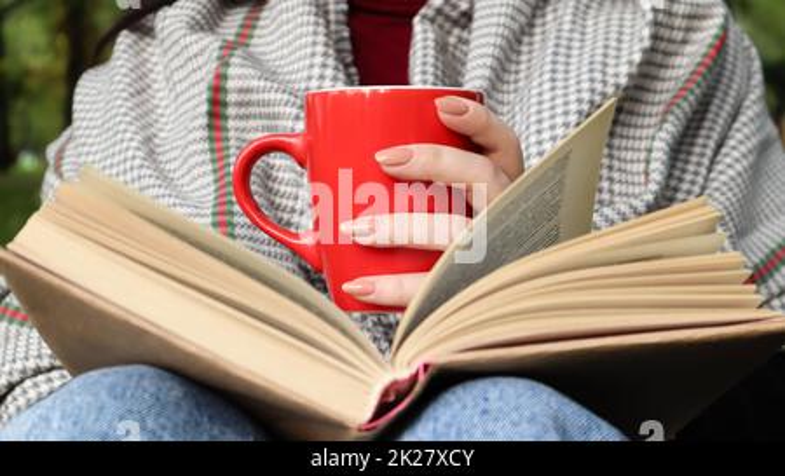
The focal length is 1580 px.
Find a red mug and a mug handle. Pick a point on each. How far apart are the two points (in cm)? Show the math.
Red mug: at (354, 176), depth ≈ 67.9 cm
Mug handle: at (253, 208), depth ≈ 72.1 cm
Gap in the image plane ≈ 4.9 cm
Depth gap = 72.1 - 67.9 = 4.2 cm
Total distance = sqrt(gap in the image plane^2 + depth gap^2) = sqrt(4.9^2 + 4.2^2) = 6.5 cm
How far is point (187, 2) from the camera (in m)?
0.931
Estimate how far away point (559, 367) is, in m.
0.572
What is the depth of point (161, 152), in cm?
90.8
